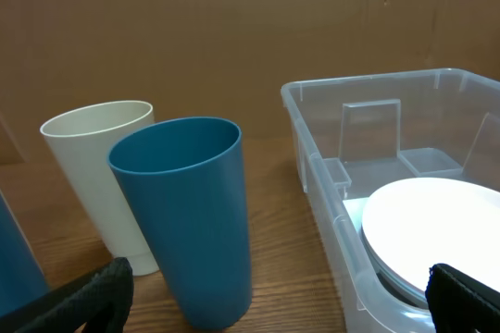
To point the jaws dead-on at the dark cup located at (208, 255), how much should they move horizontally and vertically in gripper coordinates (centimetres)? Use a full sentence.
The sideways and vertical offset from the gripper's axis to the dark cup located at (208, 255) is 5.1 cm left and 7.6 cm down.

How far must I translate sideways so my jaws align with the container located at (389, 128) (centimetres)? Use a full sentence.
The horizontal offset in the image from the tool tip to the container located at (389, 128) is 16.9 cm right.

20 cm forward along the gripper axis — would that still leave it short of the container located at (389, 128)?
yep

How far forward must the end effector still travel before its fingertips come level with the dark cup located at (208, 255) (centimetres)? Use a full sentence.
Moving straight along its axis, the tool tip reaches the level of the dark cup located at (208, 255) after 9.1 cm.

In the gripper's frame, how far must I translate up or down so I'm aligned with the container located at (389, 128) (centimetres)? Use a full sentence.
The gripper's vertical error to the container located at (389, 128), expressed in its own frame, is 8.2 cm down.

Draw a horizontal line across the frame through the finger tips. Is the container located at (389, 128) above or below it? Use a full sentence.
In the frame, the container located at (389, 128) is above the finger tips.

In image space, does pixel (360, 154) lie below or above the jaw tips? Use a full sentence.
Pixel (360, 154) appears above the jaw tips in the camera image.

